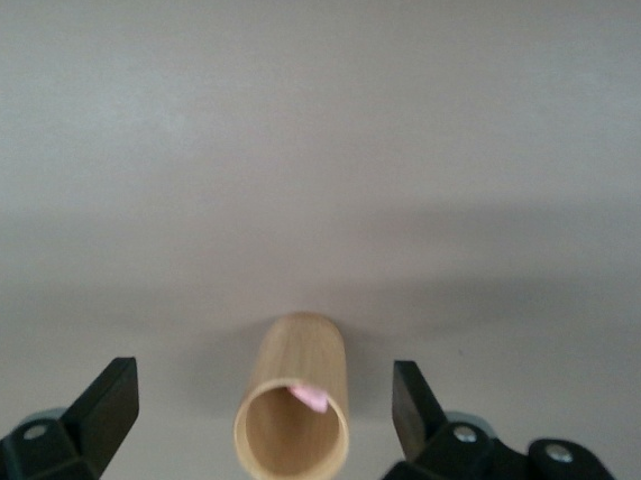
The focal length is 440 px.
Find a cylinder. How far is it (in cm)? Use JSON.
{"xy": [291, 441], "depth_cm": 33.8}
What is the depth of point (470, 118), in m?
0.37
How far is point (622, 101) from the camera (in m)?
0.36
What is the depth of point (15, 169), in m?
0.41
